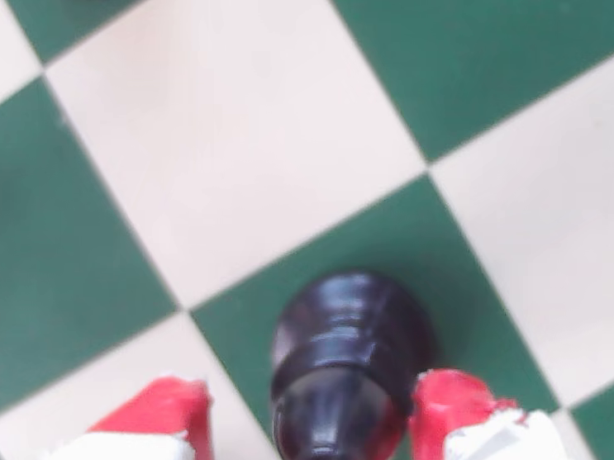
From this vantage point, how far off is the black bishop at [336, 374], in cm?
10.1 cm
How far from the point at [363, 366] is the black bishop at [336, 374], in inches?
0.2 in
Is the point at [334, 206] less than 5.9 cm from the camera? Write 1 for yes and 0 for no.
0
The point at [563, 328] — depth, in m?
0.128 m
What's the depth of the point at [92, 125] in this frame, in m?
0.131 m
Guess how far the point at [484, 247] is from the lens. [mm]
128 mm
